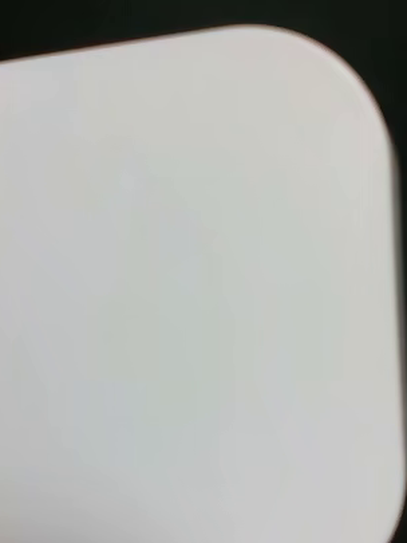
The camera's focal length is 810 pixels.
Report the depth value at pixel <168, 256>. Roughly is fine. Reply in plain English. Pixel <168, 256> sits 92mm from the camera.
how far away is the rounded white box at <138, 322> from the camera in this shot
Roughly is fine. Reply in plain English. From the viewpoint of this photo, the rounded white box at <138, 322> is 92mm away.
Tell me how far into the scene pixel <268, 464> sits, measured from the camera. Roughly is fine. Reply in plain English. Pixel <268, 464> lies at roughly 87mm from the camera.
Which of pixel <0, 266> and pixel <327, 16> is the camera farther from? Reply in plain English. In this photo, of pixel <0, 266> and pixel <327, 16>, the more distant one is pixel <327, 16>.
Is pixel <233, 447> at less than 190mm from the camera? yes
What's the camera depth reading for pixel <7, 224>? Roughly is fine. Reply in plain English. The image puts pixel <7, 224> at a depth of 98mm.
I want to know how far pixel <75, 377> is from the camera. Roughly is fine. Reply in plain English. The distance from the camera to pixel <75, 377> is 95mm.
